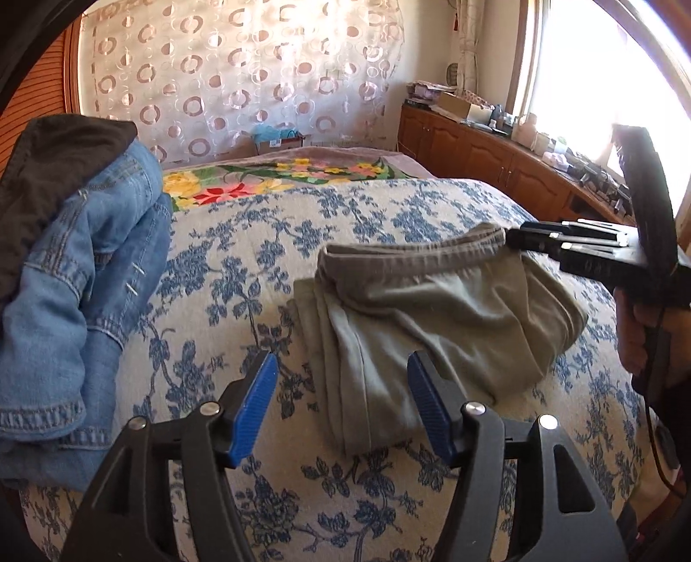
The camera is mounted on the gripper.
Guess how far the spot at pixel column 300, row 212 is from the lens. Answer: Approx. 26.6 centimeters
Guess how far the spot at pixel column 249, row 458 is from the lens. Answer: Approx. 10.8 centimeters
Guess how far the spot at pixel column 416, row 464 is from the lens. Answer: Approx. 11.1 centimeters
